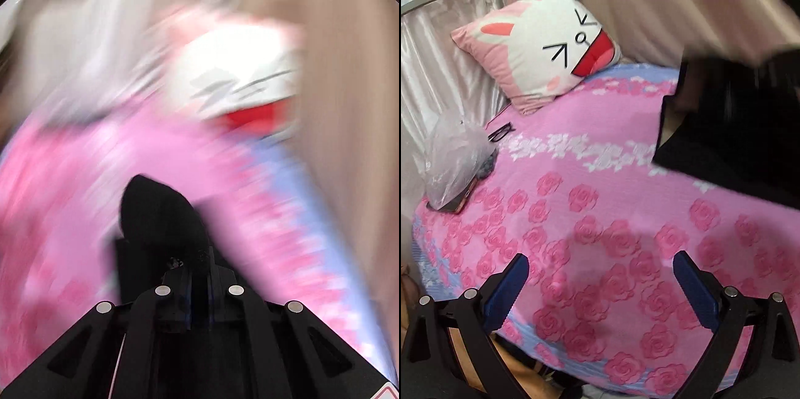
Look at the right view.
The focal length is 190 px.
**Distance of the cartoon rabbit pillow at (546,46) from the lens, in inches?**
roughly 12.1 in

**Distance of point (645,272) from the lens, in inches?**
roughly 6.1 in

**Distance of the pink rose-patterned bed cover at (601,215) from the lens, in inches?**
roughly 7.8 in

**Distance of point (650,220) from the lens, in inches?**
roughly 7.4 in

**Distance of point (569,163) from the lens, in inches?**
roughly 10.1 in

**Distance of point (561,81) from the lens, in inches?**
roughly 15.0 in

